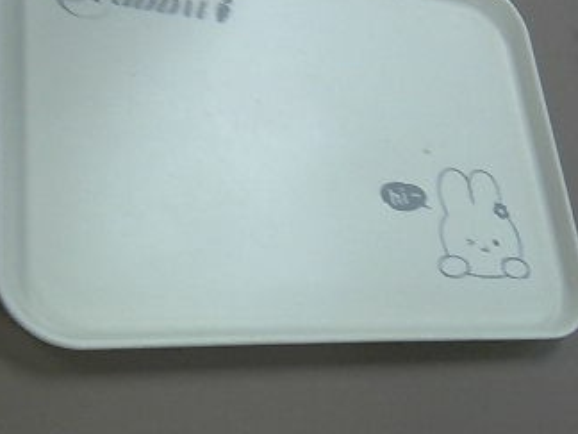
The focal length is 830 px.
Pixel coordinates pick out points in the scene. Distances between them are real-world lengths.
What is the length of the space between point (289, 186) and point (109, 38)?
10.7cm

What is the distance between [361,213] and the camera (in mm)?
411

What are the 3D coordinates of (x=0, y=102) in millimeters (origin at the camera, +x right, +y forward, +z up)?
(-118, 342, 47)

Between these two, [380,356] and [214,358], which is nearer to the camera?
[214,358]

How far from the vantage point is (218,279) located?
362mm

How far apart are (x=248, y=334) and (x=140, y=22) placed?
6.14 inches

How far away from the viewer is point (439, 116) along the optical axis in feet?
1.516

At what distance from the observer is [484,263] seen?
436mm

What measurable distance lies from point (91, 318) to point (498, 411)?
0.205 meters

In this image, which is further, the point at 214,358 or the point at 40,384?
the point at 214,358

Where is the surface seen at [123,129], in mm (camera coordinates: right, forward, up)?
(-73, 369, 38)

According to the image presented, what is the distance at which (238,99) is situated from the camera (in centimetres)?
40.4

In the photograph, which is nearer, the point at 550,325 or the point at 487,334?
the point at 487,334

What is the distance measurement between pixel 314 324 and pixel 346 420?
1.78 inches

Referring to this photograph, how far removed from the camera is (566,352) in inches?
17.33

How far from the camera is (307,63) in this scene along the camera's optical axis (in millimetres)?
432

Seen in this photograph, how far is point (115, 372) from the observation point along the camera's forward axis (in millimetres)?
326

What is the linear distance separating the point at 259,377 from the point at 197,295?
4.4 cm

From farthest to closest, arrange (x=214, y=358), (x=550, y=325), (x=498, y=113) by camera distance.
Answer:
(x=498, y=113) → (x=550, y=325) → (x=214, y=358)

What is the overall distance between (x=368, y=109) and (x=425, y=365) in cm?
13.6

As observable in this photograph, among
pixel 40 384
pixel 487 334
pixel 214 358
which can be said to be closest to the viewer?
pixel 40 384

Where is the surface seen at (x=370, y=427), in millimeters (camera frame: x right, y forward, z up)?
(36, 368, -95)

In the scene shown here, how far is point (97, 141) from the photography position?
1.183 feet
